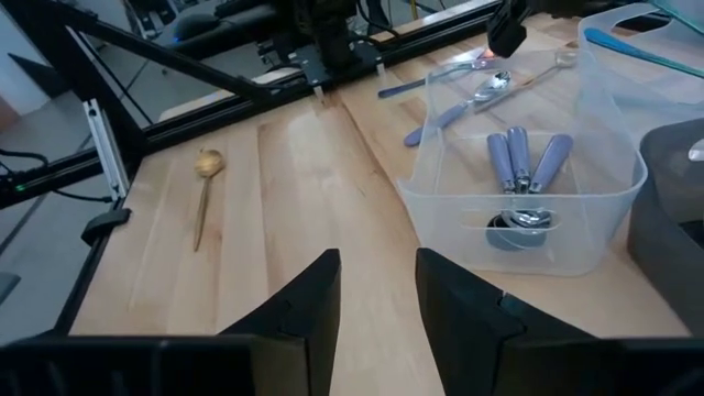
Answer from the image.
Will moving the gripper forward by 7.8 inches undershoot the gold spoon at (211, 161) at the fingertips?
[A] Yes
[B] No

A

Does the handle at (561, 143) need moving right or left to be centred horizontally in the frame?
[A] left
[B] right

A

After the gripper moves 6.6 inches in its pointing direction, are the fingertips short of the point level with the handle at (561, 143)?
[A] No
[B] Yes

B

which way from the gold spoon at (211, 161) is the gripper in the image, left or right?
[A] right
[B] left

A

